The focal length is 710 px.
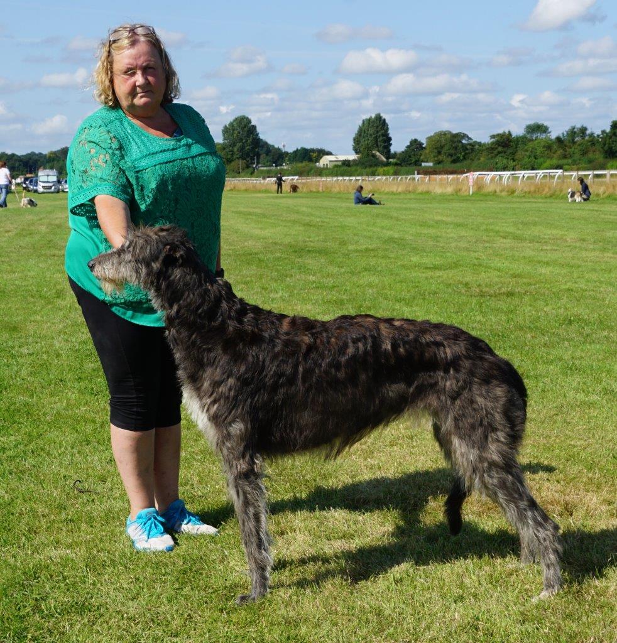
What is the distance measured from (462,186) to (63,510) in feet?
149

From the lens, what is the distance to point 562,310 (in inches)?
452

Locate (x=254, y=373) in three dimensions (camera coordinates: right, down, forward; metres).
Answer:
(-0.31, 0.30, 4.06)

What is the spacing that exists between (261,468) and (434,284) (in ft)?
33.5

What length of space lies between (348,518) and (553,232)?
63.4 ft

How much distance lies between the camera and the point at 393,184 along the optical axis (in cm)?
5291

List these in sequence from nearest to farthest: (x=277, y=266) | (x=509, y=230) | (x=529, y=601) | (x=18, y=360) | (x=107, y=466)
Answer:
1. (x=529, y=601)
2. (x=107, y=466)
3. (x=18, y=360)
4. (x=277, y=266)
5. (x=509, y=230)

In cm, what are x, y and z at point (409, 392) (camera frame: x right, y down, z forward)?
(59, 41, 412)

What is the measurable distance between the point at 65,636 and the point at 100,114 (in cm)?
292

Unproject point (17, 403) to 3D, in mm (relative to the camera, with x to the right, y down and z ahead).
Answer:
(-3083, 870, 7555)

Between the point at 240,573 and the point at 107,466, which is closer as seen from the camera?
the point at 240,573

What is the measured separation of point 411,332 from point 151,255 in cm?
154

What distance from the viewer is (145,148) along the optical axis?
4.10 m

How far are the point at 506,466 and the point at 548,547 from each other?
553 millimetres

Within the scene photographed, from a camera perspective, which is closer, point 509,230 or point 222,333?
point 222,333

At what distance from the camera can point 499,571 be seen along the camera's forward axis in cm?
438

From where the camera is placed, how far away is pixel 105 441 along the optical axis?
657cm

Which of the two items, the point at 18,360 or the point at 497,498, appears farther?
the point at 18,360

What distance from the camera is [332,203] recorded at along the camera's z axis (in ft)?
136

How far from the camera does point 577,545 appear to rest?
15.2ft

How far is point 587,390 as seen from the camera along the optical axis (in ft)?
25.1

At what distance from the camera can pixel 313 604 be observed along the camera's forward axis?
4.11 meters

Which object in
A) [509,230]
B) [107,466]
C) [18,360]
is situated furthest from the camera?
[509,230]
